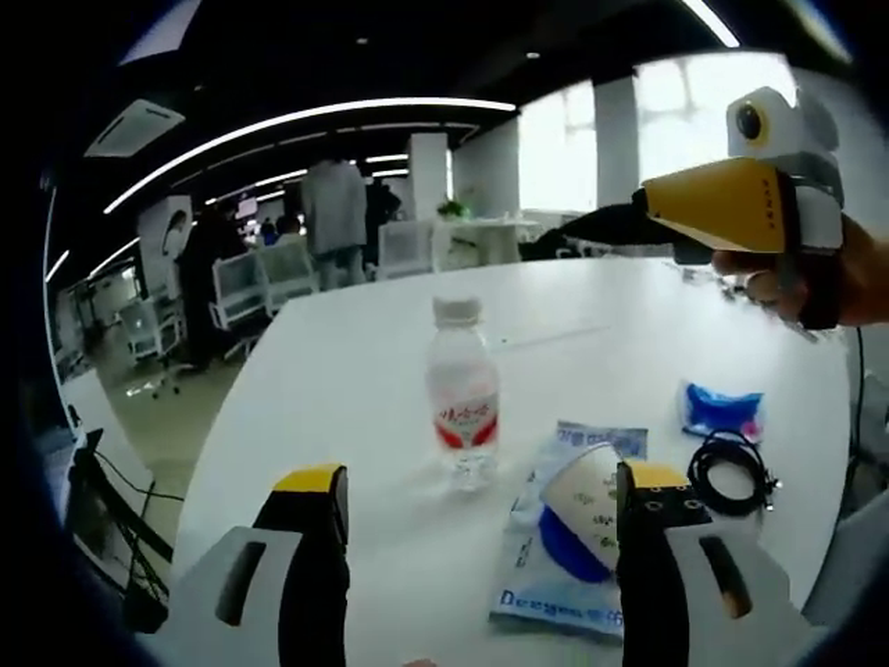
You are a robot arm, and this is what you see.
[request] Please work out how wide the bottle is. Answer in inches.
[reply] 1.9 in
[request] Teleop here, how wide is the red-and-white label so I can set the jaws (inches)?
[reply] 1.9 in
[request] distance the bottle at column 461, row 371 and the blue-and-white tissue pack at column 535, row 589
Answer in inches.
[reply] 6.5 in
